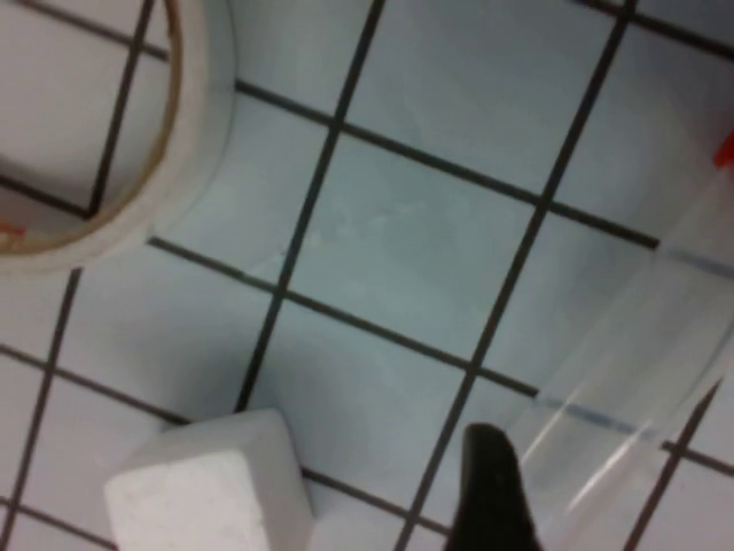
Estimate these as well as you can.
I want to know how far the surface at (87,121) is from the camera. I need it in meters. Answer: The distance from the camera to the surface at (87,121) is 0.182 m.
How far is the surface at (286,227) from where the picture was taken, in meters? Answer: The surface at (286,227) is at a depth of 0.180 m.
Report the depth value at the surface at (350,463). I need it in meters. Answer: The z-distance from the camera to the surface at (350,463) is 0.192 m.
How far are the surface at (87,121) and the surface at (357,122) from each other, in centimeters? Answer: The distance from the surface at (87,121) to the surface at (357,122) is 7.1 cm.
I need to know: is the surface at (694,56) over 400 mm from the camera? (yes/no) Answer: No.
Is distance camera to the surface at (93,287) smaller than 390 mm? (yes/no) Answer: Yes.
